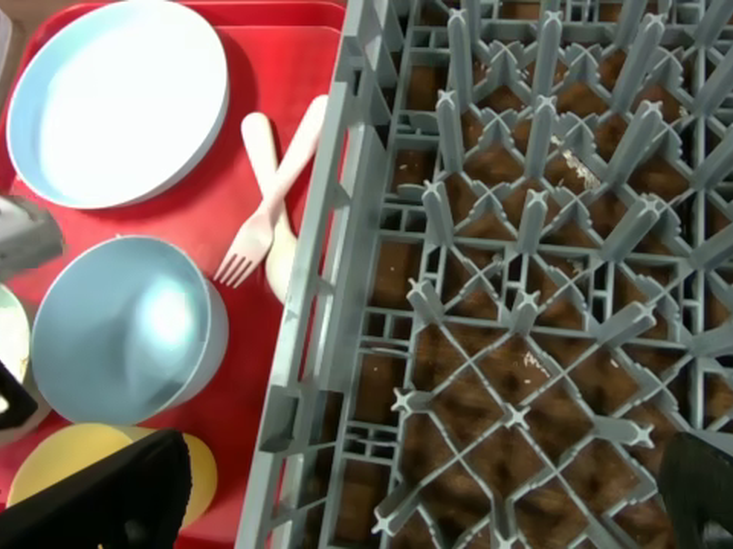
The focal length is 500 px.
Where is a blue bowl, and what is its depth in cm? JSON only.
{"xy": [132, 321], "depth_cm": 33.9}
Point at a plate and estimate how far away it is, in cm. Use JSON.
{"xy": [118, 105], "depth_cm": 40.0}
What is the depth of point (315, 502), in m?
0.28
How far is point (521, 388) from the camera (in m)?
0.30
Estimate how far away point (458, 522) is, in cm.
28.8
